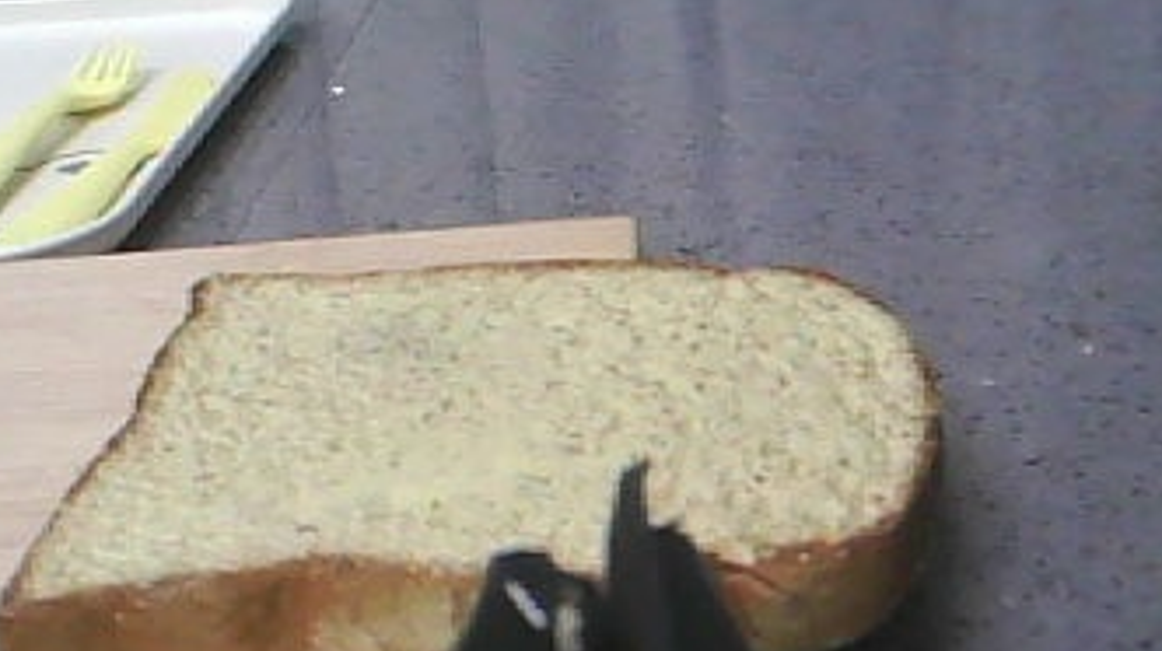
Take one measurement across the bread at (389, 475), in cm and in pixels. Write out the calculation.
Physical size ≈ 13.9 cm
Edge pixels: (65, 497), (935, 440)
Apparent size = √((935 - 65)² + (497 - 440)²) = 872 px
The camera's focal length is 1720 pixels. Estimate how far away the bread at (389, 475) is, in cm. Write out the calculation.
Distance = focal length · physical size / apparent size = 1720 · 13.9 / 872 = 27.4 cm
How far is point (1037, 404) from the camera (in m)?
0.343
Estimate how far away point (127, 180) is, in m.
0.510
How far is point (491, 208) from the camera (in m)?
0.473
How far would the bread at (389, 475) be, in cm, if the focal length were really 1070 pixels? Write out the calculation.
Distance = focal length · physical size / apparent size = 1070 · 13.9 / 872 = 17.1 cm
